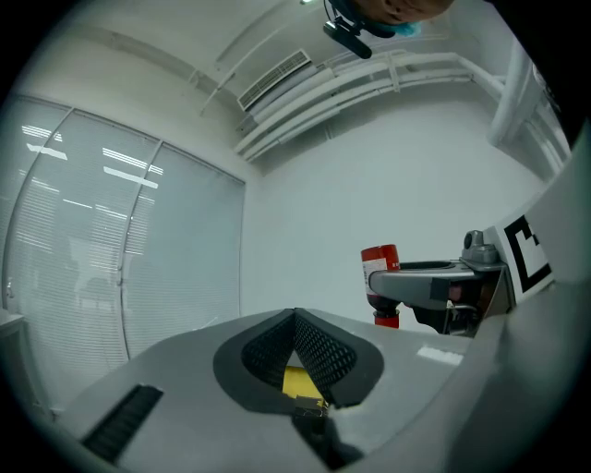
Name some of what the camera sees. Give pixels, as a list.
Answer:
- bottle [379, 253]

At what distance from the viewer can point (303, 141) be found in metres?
1.80

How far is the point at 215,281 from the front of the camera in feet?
4.10

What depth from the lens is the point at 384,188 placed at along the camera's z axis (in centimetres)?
103.9

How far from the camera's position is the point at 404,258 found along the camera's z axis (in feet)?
2.80

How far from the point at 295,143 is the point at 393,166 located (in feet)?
4.86

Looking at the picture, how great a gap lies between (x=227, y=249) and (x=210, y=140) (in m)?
1.43

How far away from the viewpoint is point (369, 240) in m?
1.04

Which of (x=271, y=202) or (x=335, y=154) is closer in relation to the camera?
(x=335, y=154)

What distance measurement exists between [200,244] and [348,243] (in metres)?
1.38

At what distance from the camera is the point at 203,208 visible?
129.7 centimetres

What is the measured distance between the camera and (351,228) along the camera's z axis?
114.6 cm

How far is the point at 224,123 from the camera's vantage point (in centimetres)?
163.0

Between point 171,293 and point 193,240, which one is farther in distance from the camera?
point 193,240

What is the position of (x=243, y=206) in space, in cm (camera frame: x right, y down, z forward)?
(-68.2, -39.9, 173.4)

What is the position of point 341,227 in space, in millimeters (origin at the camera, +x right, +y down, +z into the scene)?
(406, -82, 1203)

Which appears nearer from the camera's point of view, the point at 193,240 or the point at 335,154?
the point at 193,240

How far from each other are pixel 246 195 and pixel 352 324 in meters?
1.97
